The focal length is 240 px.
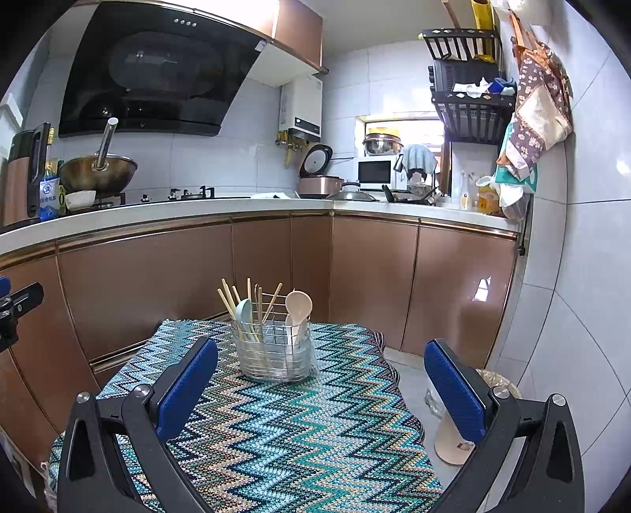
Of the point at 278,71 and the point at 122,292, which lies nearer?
the point at 122,292

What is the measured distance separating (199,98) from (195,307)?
97.1cm

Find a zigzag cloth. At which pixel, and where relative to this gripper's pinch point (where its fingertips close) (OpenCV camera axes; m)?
(276, 434), offset (-0.069, 0.218, 0.179)

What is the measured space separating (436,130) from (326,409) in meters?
1.751

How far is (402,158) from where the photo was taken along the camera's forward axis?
1.223 metres

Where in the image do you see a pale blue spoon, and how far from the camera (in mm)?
[245,312], 416 mm

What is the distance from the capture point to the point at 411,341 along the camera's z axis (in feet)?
3.681

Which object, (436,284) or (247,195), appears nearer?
(436,284)

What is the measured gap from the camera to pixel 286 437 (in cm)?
30.5

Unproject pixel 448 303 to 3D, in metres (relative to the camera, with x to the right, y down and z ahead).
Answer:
(0.573, 0.155, 0.979)

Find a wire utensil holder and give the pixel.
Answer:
[274, 353]

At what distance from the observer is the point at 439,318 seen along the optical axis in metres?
1.014

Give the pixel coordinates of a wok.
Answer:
(99, 170)

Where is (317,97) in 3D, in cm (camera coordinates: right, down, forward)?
(-2.5, -132.7, 154.2)

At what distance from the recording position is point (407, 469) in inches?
9.28

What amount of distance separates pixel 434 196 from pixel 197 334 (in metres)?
1.335

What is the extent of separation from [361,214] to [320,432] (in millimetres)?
995

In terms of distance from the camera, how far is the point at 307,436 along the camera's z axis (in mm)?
309

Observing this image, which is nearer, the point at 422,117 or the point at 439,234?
the point at 439,234

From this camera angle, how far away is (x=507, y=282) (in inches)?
31.55

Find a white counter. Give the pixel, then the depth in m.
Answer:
(197, 209), 0.640 m

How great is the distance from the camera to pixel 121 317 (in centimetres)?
49.1
